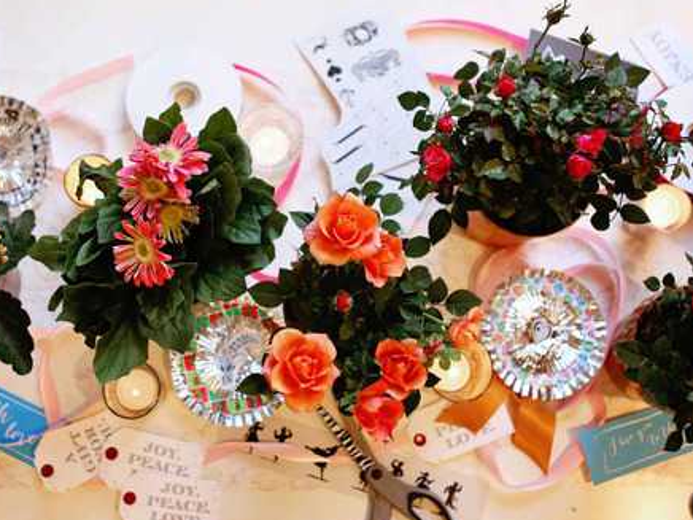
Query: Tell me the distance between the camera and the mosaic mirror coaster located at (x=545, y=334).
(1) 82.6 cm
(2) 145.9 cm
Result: (1)
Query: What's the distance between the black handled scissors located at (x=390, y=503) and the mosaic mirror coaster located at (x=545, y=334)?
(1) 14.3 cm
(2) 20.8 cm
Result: (2)
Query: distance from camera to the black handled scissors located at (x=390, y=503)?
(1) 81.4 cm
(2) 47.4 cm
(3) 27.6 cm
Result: (1)
